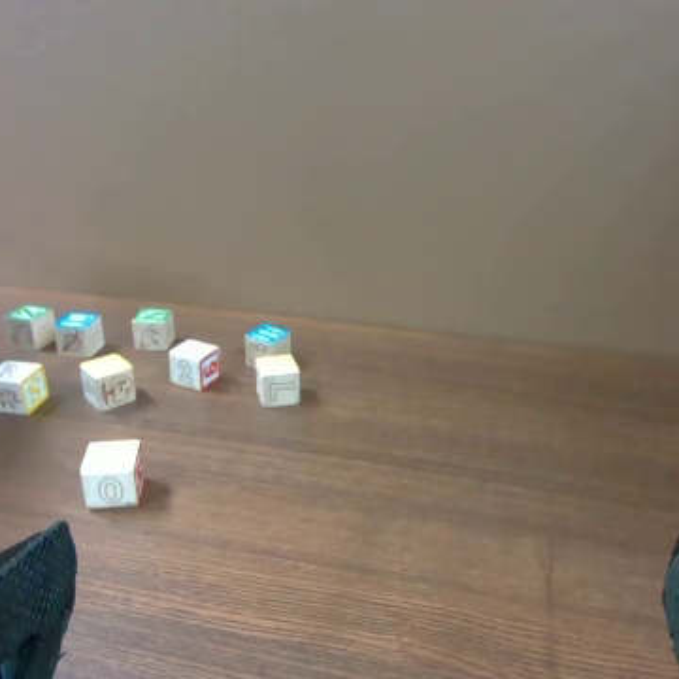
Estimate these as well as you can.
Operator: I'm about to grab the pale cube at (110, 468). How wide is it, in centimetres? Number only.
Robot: 3.4
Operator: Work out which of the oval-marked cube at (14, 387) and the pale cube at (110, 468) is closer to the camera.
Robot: pale cube
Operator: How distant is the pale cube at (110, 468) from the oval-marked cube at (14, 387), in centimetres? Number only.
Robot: 14.5
